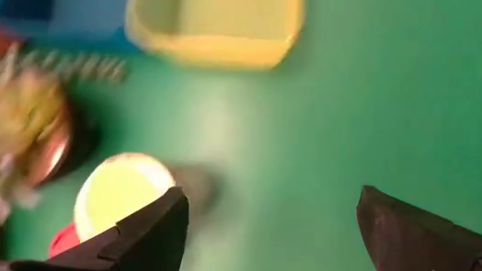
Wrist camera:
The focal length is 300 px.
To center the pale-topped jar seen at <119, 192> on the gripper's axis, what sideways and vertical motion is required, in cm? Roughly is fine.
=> left 9 centimetres, down 3 centimetres
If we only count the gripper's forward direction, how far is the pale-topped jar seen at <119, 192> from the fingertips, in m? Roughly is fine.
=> around 0.07 metres
